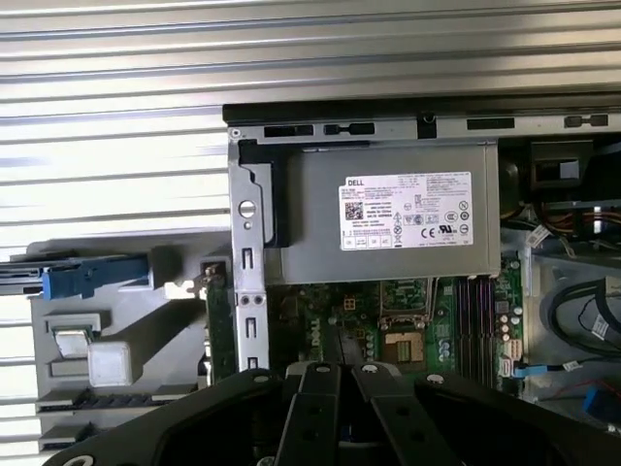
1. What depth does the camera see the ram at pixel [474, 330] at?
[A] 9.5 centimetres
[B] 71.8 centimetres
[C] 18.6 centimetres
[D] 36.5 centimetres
[D] 36.5 centimetres
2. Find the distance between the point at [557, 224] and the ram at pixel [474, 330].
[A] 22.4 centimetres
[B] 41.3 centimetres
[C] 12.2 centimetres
[C] 12.2 centimetres
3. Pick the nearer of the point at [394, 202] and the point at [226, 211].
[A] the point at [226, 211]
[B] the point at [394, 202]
[B] the point at [394, 202]
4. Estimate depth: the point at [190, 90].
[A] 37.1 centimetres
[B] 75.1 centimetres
[A] 37.1 centimetres
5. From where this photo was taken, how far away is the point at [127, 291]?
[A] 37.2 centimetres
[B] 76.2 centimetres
[A] 37.2 centimetres
